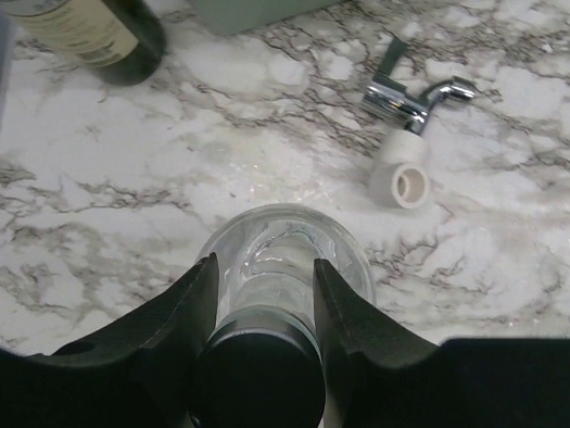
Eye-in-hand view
<question>Depth order question: does point 95,12 come after point 21,36 going away from the camera? True or false?</question>
<answer>false</answer>
<question>What's the range from the camera to point 329,336, in centimetres?</question>
<answer>9.4 centimeters or so.</answer>
<question>Hey, which is nearer the camera, point 368,179 or point 307,395?</question>
<answer>point 307,395</answer>
<question>Quick sanity check: point 554,143 more than 50 centimeters out from the camera? True or false?</question>
<answer>false</answer>
<question>i need the depth for point 142,99
Give it in centimetres.</question>
<answer>It's roughly 37.2 centimeters from the lens.</answer>
<question>Find the distance between point 329,336 and point 95,12. Give it in centimetres.</question>
<answer>Estimated: 26.1 centimeters.</answer>
<question>Based on this photo, what's the distance between point 21,36 and point 307,395, in centimetres?</question>
<answer>Approximately 42.7 centimeters.</answer>
